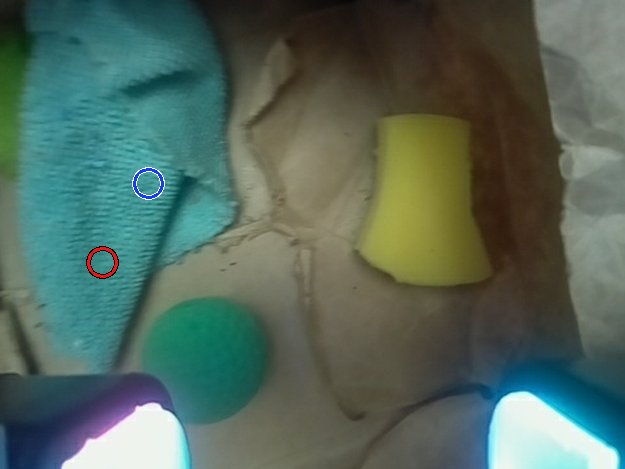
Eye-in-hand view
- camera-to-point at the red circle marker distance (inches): 5.0
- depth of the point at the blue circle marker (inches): 5.0
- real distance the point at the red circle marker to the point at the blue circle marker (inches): 1.1
